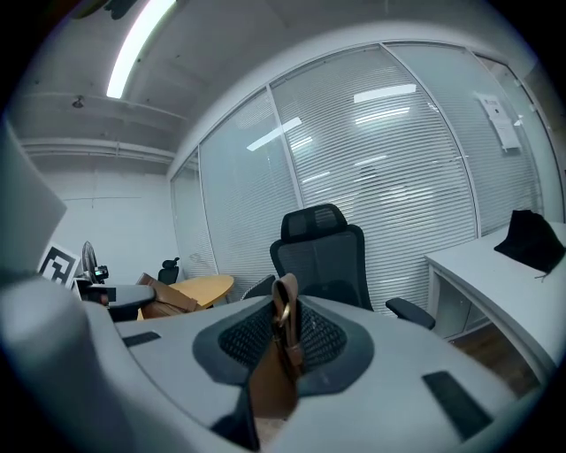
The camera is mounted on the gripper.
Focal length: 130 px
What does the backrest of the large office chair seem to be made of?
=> It seems to be made of dark mesh fabric in a plastic frame.
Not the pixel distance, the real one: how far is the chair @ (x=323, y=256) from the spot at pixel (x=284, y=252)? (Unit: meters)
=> 0.217 m
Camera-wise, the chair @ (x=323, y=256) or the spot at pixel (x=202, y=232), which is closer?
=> the chair @ (x=323, y=256)
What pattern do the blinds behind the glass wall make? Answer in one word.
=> Stripes
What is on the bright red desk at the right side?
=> The desk is white, not red; a black item is on it.
